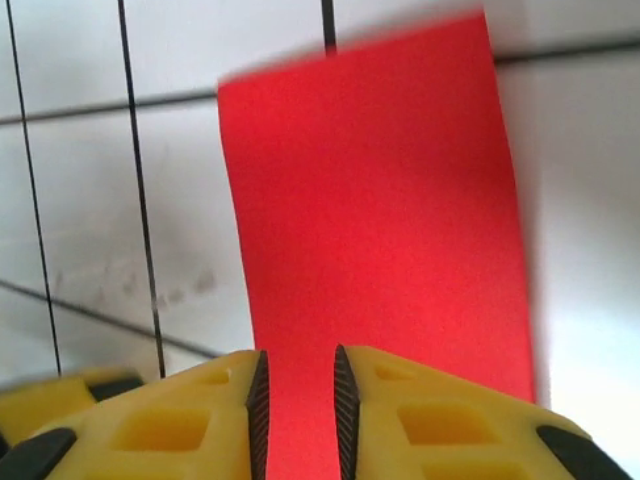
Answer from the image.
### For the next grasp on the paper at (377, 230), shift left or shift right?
Right for the paper at (377, 230).

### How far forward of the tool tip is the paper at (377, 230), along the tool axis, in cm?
It's 5.9cm.

